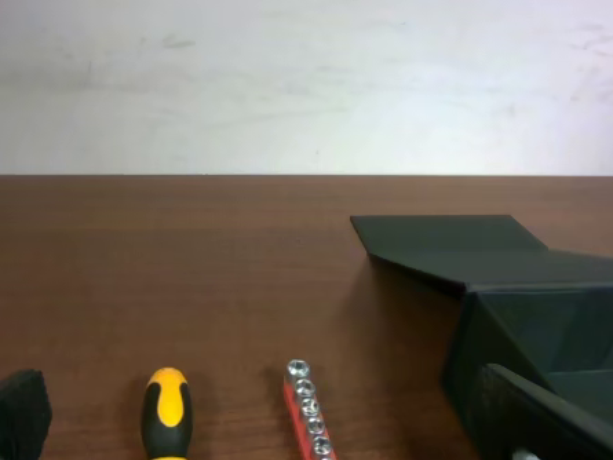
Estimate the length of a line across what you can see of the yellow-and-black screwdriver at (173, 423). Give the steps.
Actual span ≈ 2.9 cm
Endpoints: (141, 423), (192, 423)
Span in pixels = 192 - 141 = 51 px
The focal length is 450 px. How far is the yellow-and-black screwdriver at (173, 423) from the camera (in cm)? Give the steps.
Distance from the camera = focal length · actual span / span in pixels = 450 · 2.9 / 51 = 25.6 cm
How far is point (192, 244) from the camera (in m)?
0.479
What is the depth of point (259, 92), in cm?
58.4
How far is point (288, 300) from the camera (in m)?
0.403
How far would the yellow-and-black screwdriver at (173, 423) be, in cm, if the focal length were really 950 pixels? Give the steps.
Distance from the camera = focal length · actual span / span in pixels = 950 · 2.9 / 51 = 54.0 cm
